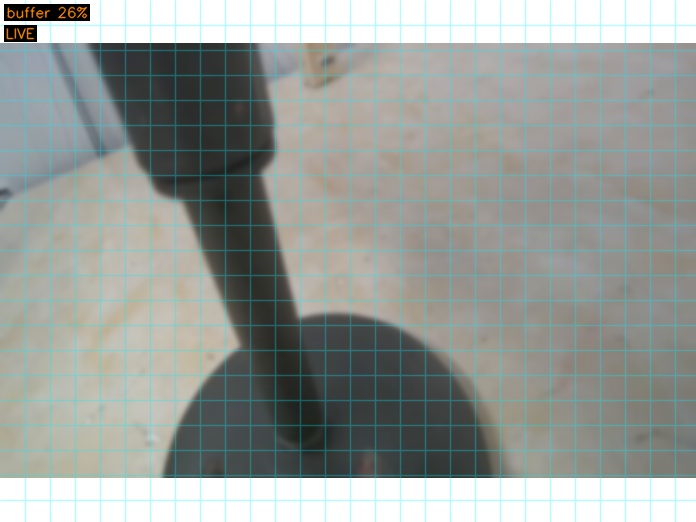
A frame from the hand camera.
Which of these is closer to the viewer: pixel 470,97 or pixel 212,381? Pixel 212,381
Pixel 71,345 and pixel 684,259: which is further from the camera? Pixel 71,345
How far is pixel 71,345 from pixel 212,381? 12.2 cm
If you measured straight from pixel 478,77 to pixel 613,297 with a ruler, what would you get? 26.0 cm
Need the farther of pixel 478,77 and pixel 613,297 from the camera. Pixel 478,77
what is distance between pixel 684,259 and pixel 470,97 20.7 cm
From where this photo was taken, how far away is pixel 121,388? 18.5 cm
